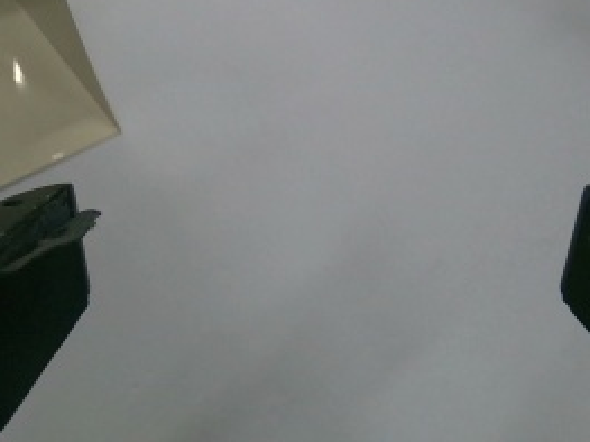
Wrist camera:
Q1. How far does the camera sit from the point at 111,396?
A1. Approx. 6.2 inches.

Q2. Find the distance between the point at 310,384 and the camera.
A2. Approx. 6.4 inches.

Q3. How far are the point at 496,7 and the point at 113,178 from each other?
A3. Approx. 9.5 inches.

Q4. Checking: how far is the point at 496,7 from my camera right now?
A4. Approx. 11.4 inches.

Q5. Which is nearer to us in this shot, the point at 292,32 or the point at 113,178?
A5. The point at 113,178.

